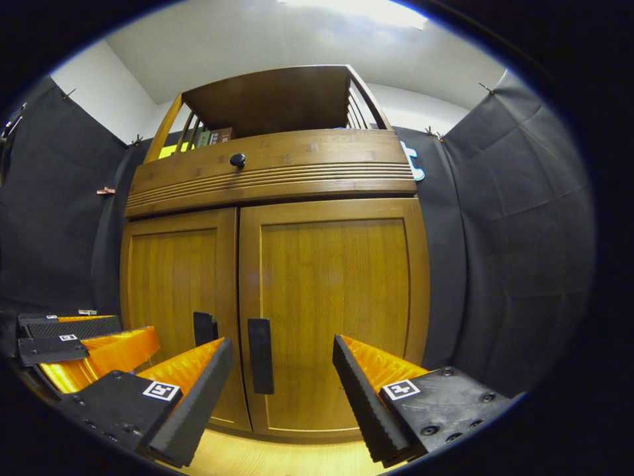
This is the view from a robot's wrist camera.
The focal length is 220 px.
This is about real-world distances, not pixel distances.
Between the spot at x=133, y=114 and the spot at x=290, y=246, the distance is 81 in.
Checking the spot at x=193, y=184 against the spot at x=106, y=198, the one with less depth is the spot at x=193, y=184.
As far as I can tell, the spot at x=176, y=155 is 13 in from the camera.
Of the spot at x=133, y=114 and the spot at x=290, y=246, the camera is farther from the spot at x=133, y=114.
